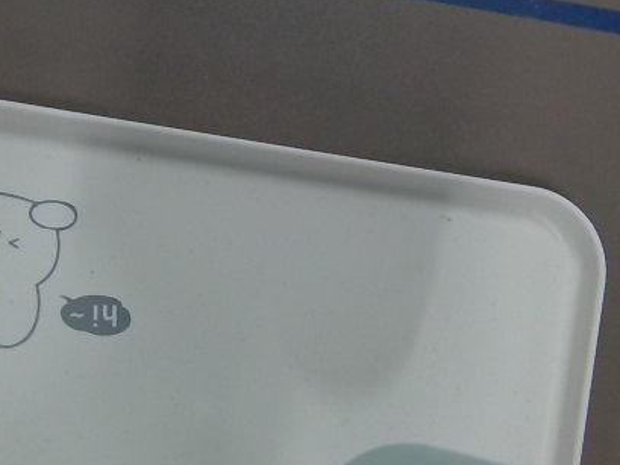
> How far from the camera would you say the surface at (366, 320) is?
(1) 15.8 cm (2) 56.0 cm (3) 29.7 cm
(3)
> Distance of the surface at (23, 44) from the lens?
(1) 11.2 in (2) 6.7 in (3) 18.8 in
(1)
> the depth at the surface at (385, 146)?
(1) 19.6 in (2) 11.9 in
(2)
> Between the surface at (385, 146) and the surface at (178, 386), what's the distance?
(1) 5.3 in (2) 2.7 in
(1)
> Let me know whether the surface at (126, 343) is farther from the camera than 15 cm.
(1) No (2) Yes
(2)
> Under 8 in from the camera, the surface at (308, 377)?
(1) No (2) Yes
(1)
